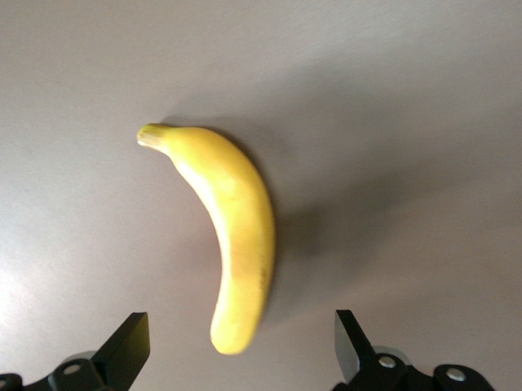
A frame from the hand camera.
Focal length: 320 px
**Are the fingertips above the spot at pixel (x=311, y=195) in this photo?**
No.

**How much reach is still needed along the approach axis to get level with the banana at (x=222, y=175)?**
4.1 cm.

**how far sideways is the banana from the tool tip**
Left 1.6 cm.

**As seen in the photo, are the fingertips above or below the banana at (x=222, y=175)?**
Below.

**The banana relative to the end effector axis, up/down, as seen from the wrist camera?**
Up 7.4 cm.

